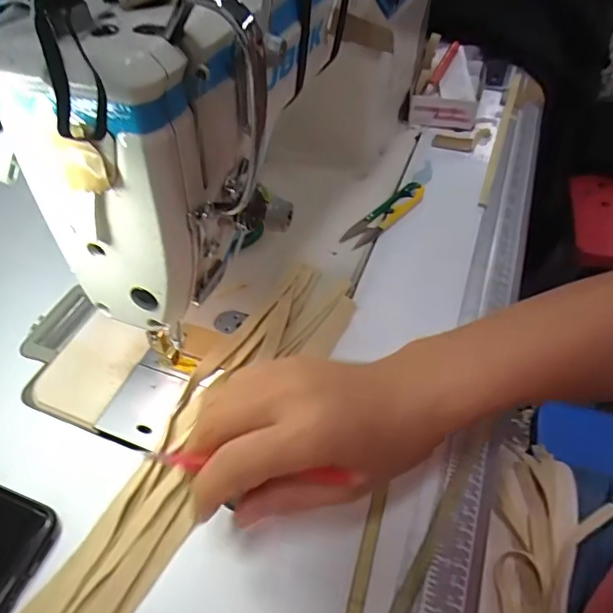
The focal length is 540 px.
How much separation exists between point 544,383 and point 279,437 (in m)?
0.16

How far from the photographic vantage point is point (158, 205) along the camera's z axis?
0.23 metres

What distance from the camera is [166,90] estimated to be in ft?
0.67

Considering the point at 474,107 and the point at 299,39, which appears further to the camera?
the point at 474,107

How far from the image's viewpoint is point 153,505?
29.4 cm

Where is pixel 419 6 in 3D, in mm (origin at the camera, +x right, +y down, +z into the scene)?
(116, -312, 573)

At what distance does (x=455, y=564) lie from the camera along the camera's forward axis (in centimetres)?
30.1

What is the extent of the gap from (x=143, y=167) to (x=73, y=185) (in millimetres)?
40

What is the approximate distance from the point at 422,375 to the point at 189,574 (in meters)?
0.16

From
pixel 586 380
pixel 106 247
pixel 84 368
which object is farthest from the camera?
pixel 84 368

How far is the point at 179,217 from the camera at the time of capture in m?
0.25

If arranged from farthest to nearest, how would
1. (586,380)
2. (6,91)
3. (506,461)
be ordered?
1. (506,461)
2. (586,380)
3. (6,91)

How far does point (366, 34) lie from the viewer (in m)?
0.39

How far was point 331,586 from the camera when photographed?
0.929ft

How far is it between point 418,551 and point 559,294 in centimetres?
16.8

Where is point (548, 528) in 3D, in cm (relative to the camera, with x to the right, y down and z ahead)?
(18.1, 16.7, 44.3)

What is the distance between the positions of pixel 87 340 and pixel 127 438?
9.1cm

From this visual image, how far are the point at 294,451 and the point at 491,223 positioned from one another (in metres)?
0.32

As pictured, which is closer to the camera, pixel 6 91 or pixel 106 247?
pixel 6 91

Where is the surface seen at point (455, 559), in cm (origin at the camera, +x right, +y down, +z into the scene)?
(7.7, 13.3, 30.3)

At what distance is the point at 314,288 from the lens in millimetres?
415

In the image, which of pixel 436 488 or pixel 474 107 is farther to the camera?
pixel 474 107

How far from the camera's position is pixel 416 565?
0.953 feet
